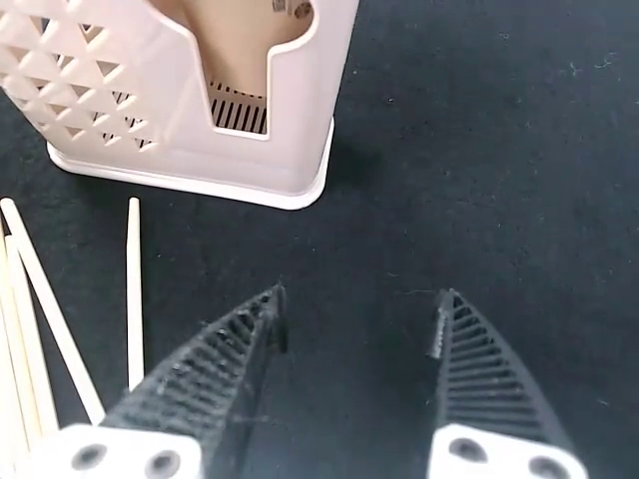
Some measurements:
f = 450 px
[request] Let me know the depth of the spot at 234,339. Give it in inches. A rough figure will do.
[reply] 4 inches
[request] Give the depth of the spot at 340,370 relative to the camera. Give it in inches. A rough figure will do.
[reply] 8 inches
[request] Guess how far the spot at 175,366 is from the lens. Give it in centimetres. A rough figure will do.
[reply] 10 centimetres
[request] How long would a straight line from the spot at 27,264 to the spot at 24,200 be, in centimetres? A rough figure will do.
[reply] 3 centimetres
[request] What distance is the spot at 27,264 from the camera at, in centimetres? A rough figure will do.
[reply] 20 centimetres
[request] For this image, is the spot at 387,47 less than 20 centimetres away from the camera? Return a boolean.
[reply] false
